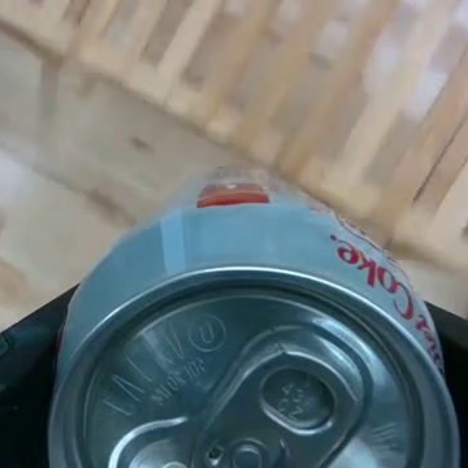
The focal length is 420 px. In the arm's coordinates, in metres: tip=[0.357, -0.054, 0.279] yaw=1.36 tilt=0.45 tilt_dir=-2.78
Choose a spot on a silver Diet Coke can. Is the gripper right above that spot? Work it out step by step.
Silver Diet Coke can: at (245, 339)
Spot straight below the gripper: (244, 301)
Offset right in the image ≈ 0.008 m
Offset up in the image ≈ 0.002 m
Image right, in the arm's axes = (cos(yaw), sin(yaw)) = (cos(1.36), sin(1.36)) = (0.209, 0.978)
Image up, in the arm's axes = (-sin(yaw), cos(yaw)) = (-0.978, 0.209)
Move = offset right * image right + offset up * image up = 0.008 * (0.209, 0.978) + 0.002 * (-0.978, 0.209) = (0.000, 0.008) m
Goal = tip + move = (0.357, -0.054) + (0.000, 0.008) = (0.357, -0.046) m
Length of the move = sqrt(0.000^2 + 0.008^2) = 0.008 m
Lined up (within 0.02 m)? 0.008 < 0.02, so yes
